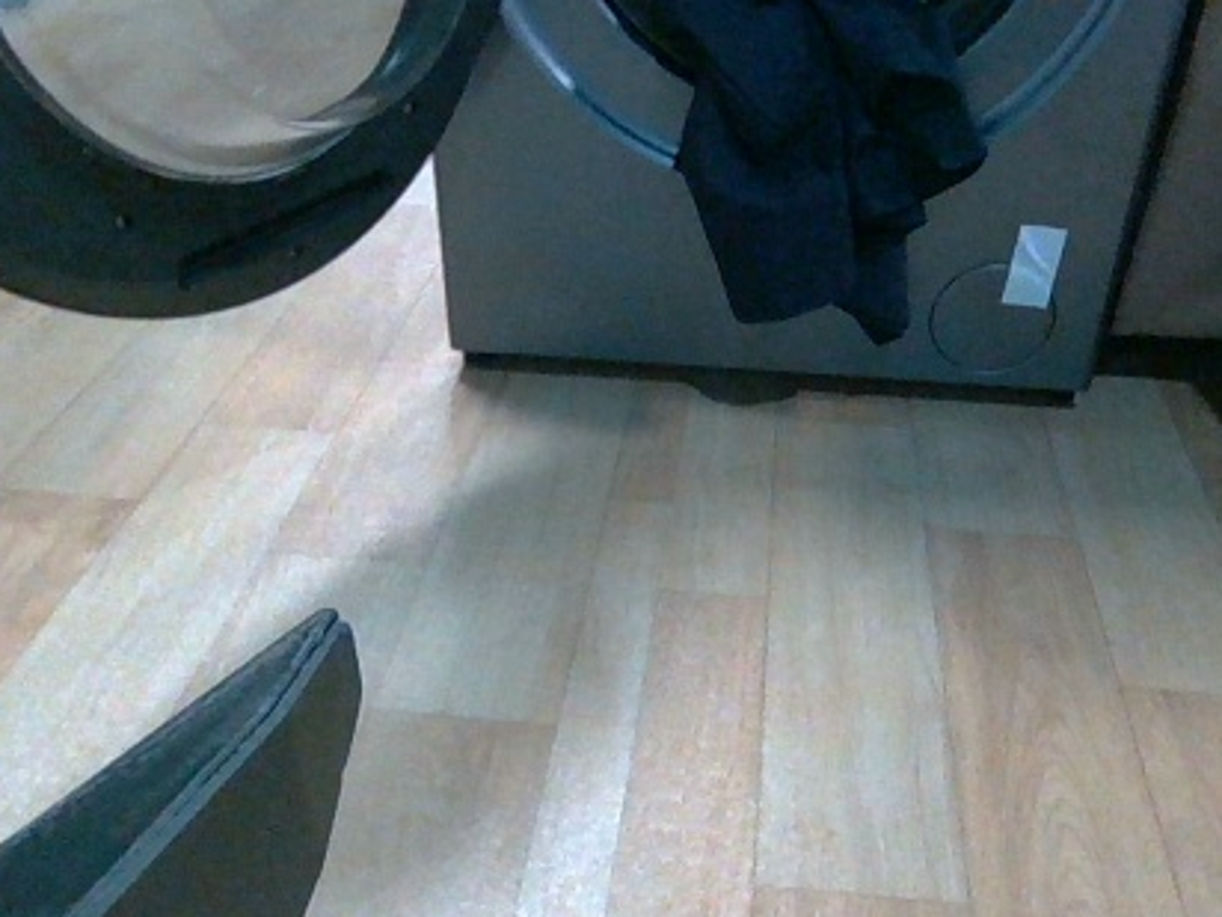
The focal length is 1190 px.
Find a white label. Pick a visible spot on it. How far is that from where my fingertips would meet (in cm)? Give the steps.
Where the fingertips would meet: pixel (837, 657), depth ≈ 10.2 cm
White label: pixel (1045, 244), depth ≈ 106.7 cm
Forward = object depth - fingertip depth = 106.7 - 10.2 = 96.5 cm
Right of the fingertips ≈ 28.6 cm
Down from the fingertips ≈ -19.6 cm
Distance = √(forward² + right² + down²) = √(96.5² + 28.6² + (-19.6)²) = 102.5 cm
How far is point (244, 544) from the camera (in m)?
0.935
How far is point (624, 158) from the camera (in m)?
1.029
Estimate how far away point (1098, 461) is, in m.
1.102
